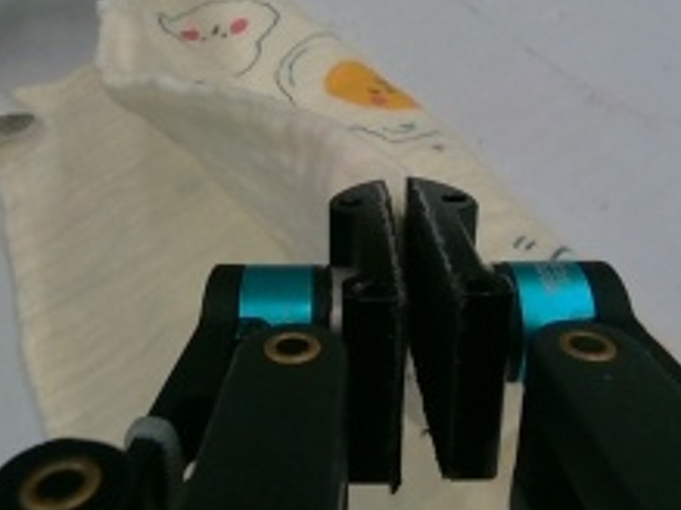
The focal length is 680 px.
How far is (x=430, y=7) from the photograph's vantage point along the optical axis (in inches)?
11.59

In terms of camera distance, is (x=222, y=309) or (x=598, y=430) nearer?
(x=598, y=430)

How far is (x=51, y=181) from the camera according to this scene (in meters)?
0.291

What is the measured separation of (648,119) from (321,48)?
0.440ft

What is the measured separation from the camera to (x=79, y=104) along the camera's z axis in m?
0.325

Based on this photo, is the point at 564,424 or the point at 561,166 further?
the point at 561,166

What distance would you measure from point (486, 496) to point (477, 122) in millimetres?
131

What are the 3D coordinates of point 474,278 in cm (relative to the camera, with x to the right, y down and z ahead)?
(1.6, 0.3, 8.1)

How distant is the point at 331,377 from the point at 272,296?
0.022 meters

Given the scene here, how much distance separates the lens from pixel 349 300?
0.080m

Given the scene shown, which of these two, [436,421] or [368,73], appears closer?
[436,421]

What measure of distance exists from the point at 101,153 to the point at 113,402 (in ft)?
0.421

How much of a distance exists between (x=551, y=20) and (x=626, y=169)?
0.088 meters

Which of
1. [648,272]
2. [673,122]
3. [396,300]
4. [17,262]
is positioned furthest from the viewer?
[17,262]

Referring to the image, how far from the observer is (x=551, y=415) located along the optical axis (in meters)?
0.067

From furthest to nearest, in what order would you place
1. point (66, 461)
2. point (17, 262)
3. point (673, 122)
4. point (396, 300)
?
1. point (17, 262)
2. point (673, 122)
3. point (396, 300)
4. point (66, 461)

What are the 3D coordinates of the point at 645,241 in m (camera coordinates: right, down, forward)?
(0.087, -0.004, 0.194)

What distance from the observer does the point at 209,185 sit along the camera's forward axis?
261mm

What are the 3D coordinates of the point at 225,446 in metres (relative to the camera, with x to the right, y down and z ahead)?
(-0.009, 0.016, 0.056)

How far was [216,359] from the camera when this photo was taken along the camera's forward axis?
0.255 feet

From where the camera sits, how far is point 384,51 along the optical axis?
0.930 ft

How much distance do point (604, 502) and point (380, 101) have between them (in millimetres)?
214

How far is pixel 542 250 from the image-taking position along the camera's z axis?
19.9 centimetres
